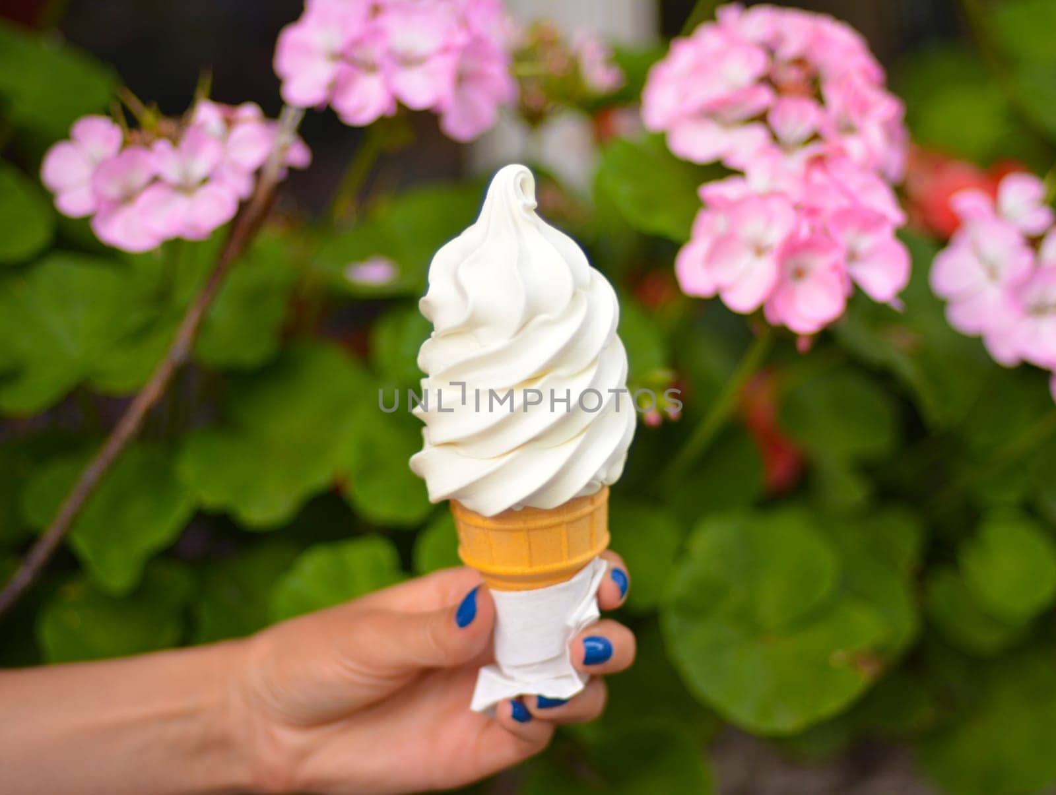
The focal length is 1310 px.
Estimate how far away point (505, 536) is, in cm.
42.8
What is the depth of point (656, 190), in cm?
57.1
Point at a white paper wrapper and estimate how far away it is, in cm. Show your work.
Pixel: (538, 640)
Edges: (480, 712), (599, 557)
Size in pixels = √((599 − 480)² + (712 − 557)²) = 195 px
True size ≈ 6.6 cm
Depth = focal length × true size / size in pixels = 1310 × 6.6 / 195 = 44.3 cm
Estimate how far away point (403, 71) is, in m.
0.529
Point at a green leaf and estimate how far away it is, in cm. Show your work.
Pixel: (769, 623)
Edges: (701, 524), (828, 716)
Size in pixels = √((828 − 701)² + (716 − 524)²) = 230 px
True size ≈ 9.9 cm
Depth = focal length × true size / size in pixels = 1310 × 9.9 / 230 = 56.4 cm
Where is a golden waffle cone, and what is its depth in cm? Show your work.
Pixel: (533, 541)
Edges: (459, 553), (607, 530)
Size in pixels = √((607 − 459)² + (553 − 530)²) = 150 px
True size ≈ 5.0 cm
Depth = focal length × true size / size in pixels = 1310 × 5.0 / 150 = 43.7 cm
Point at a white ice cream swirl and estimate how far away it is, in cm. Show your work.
Pixel: (522, 349)
Edges: (512, 166), (528, 505)
Size in pixels = √((528 − 512)² + (505 − 166)²) = 339 px
True size ≈ 11.0 cm
Depth = focal length × true size / size in pixels = 1310 × 11.0 / 339 = 42.5 cm
